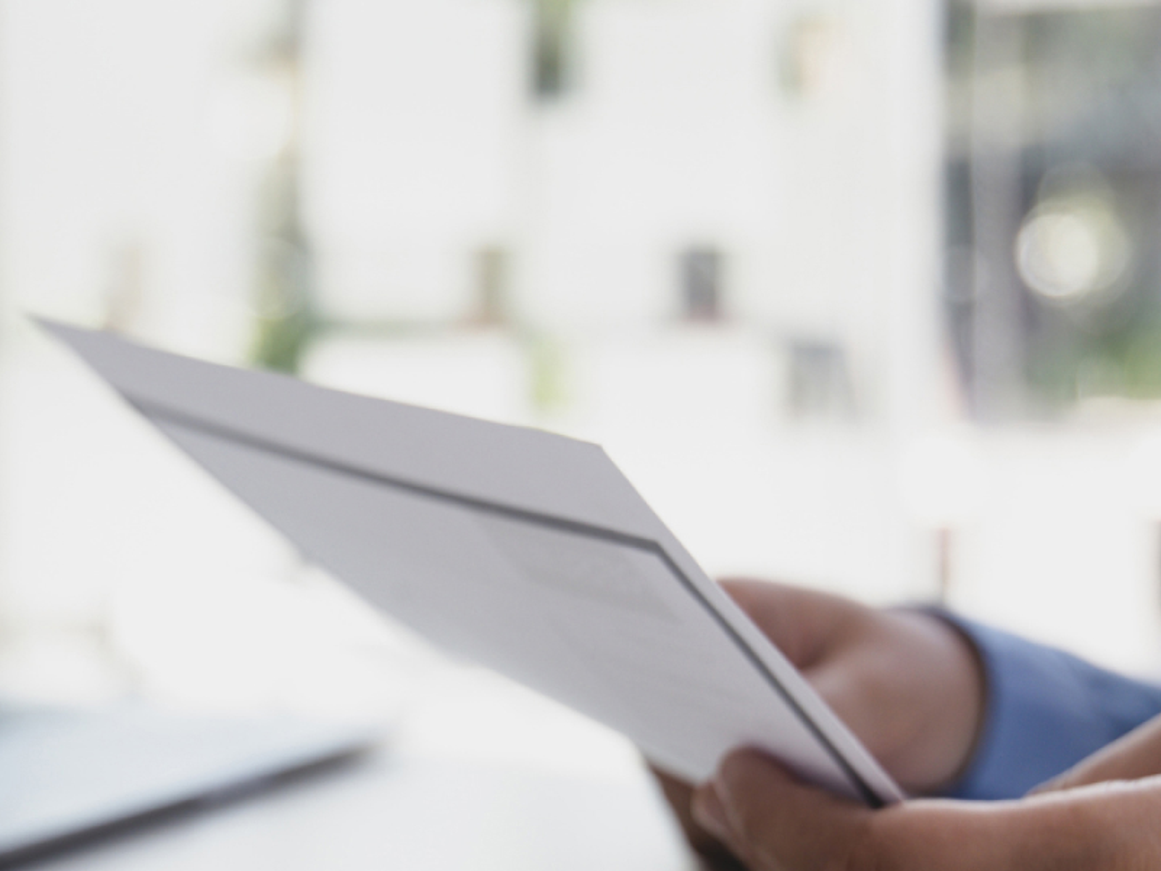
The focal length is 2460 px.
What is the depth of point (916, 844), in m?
0.606
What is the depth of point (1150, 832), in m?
0.596
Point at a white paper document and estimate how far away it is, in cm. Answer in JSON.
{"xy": [505, 555], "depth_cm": 60.2}
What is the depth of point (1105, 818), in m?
0.599
